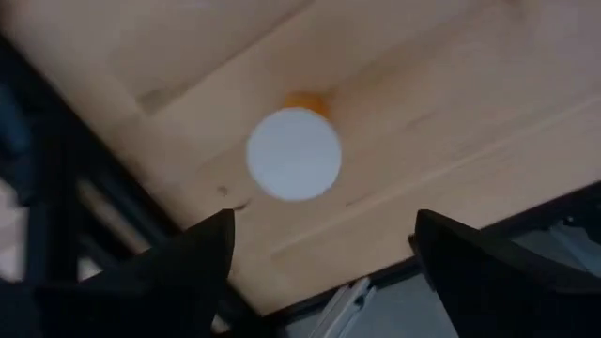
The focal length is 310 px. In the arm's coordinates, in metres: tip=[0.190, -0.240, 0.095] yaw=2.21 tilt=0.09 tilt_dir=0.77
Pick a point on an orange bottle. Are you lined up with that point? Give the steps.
Orange bottle: pixel (293, 153)
Where the gripper would land: (323, 176)
Error right in the picture ≈ -0.014 m
Error up in the picture ≈ 0.010 m
Picture right, in the arm's axes = (cos(yaw), sin(yaw)) = (cos(2.21), sin(2.21)) = (-0.597, 0.803)
Picture up, in the arm's axes = (-sin(yaw), cos(yaw)) = (-0.803, -0.597)
Move = error right × picture right + error up × picture up = -0.014 × (-0.597, 0.803) + 0.010 × (-0.803, -0.597) = (0.000, -0.017) m
Target = tip + move = (0.190, -0.240) + (0.000, -0.017) = (0.190, -0.257) m
Distance to move = √(0.000² + (-0.017)²) = 0.017 m
Lined up (within 0.02 m)? 0.017 < 0.02, so yes
